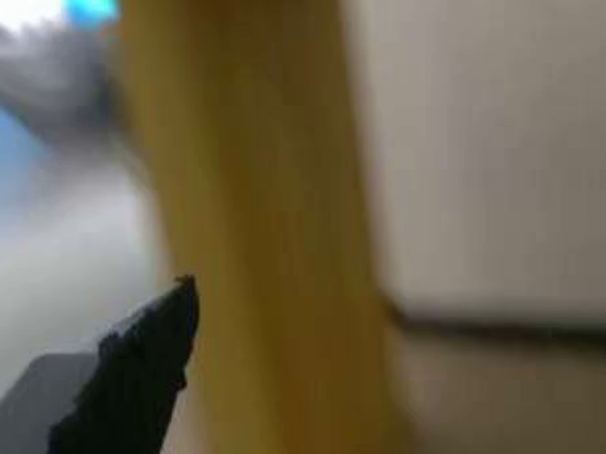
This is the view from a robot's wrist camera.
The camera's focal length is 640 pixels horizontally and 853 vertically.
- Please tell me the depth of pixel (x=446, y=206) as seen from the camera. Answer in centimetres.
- 113.9 cm
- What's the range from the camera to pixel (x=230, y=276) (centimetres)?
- 75.7 cm
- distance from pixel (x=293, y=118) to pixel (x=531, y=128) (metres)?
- 0.410 m
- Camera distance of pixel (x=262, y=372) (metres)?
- 0.799 m
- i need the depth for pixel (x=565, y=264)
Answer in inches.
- 39.7 in
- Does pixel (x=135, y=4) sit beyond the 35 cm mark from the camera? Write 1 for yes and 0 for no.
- 1
